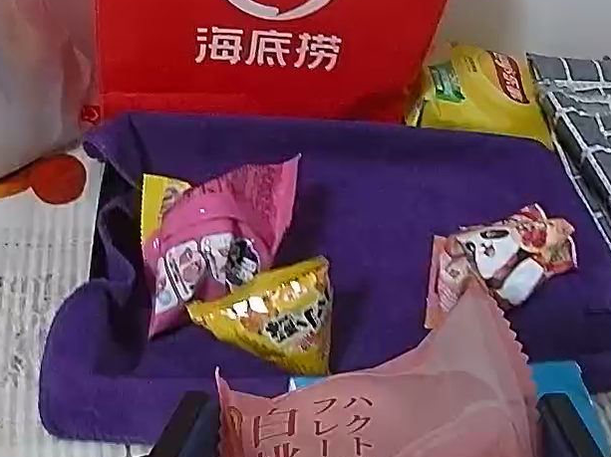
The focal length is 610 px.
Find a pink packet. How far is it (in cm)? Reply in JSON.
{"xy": [212, 244], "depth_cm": 30.6}
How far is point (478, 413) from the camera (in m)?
0.102
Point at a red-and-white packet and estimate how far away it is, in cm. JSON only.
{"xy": [511, 259], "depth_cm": 34.5}
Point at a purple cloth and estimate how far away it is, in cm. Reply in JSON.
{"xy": [417, 194], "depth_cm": 44.7}
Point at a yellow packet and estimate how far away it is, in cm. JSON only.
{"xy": [277, 319], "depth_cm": 28.6}
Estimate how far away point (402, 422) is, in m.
0.104
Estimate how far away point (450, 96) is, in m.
0.475
